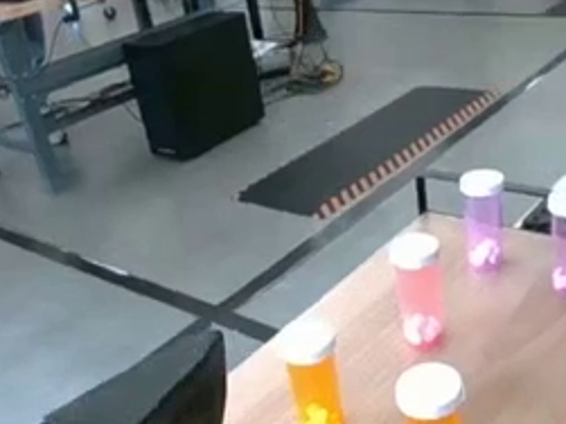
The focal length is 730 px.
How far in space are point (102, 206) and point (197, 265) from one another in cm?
79.0

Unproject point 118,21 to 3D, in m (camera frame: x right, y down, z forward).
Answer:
(-0.883, -1.036, 4.147)

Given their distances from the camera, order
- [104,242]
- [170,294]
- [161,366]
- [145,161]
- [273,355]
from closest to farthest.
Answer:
[161,366], [273,355], [170,294], [104,242], [145,161]

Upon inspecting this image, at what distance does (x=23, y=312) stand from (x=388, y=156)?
160.9 centimetres

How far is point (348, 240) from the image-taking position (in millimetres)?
2615

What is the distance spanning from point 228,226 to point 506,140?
127.2cm

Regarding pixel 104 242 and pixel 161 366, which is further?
pixel 104 242

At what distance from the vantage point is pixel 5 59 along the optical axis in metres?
3.325

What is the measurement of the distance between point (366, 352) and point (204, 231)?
249.0 cm

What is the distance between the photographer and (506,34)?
4.676m

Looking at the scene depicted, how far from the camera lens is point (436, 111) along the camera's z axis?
11.964ft

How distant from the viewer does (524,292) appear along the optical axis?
0.431 m

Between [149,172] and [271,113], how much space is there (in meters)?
0.823

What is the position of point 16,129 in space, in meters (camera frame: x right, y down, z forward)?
(-1.366, -0.422, 3.974)

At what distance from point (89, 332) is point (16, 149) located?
174.1 centimetres

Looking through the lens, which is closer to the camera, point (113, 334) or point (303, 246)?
point (113, 334)

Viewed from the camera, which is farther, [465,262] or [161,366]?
[465,262]

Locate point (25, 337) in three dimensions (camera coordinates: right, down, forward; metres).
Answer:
(-0.806, 0.400, 2.392)

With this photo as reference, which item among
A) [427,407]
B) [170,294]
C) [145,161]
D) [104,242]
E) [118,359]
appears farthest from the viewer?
[145,161]

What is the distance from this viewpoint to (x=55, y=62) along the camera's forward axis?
350.2 centimetres

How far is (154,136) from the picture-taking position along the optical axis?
3659 millimetres

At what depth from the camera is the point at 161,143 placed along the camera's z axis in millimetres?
3647

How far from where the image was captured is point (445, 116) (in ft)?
11.677
